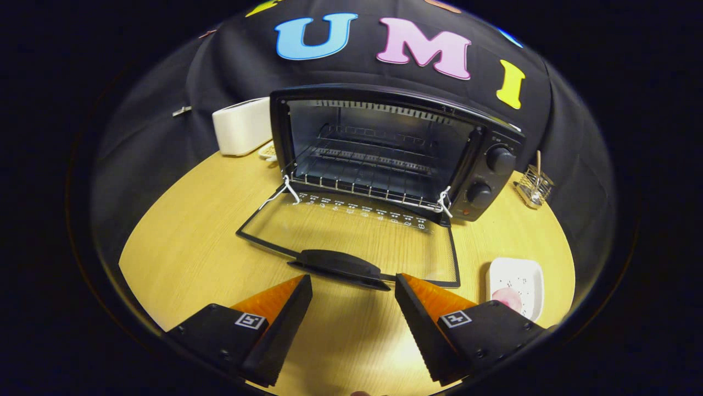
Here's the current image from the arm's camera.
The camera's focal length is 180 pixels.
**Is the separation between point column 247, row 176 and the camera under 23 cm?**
no

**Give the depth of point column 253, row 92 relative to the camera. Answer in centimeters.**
The camera is 51.3 cm from point column 253, row 92.

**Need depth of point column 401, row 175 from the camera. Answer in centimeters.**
Approximately 30.4 cm.

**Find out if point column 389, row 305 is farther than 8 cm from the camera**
yes

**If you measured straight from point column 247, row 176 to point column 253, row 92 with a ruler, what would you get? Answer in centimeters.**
Roughly 54.2 cm.

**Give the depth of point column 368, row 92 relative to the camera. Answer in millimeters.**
It's roughly 148 mm from the lens.

